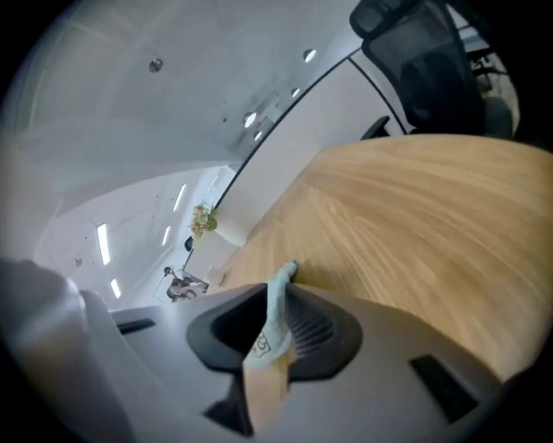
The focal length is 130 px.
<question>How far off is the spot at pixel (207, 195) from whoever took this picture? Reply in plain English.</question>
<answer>Close to 478.7 cm.</answer>
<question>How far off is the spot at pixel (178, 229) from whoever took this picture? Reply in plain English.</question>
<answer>Close to 462.0 cm.</answer>
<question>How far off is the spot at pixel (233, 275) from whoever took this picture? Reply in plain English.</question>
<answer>Close to 52.4 cm.</answer>
